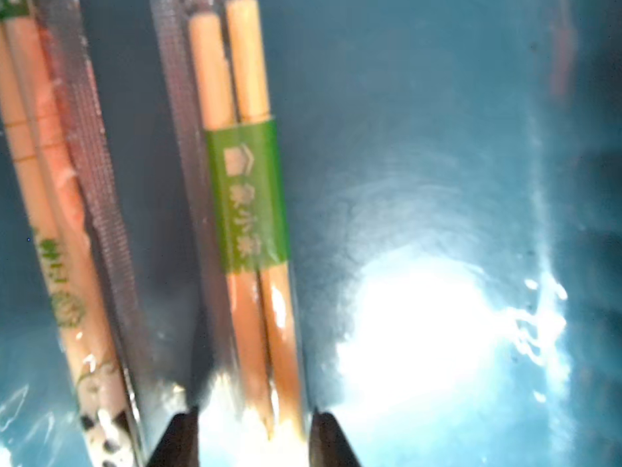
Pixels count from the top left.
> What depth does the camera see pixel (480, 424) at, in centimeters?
The depth is 11 centimeters.
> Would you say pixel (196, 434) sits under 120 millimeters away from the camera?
Yes.
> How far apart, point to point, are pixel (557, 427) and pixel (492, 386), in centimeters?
Looks like 2 centimeters.
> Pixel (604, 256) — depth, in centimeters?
I'd say 10 centimeters.
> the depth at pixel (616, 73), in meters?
That's 0.08 meters.
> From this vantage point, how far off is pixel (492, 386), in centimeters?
Close to 11 centimeters.
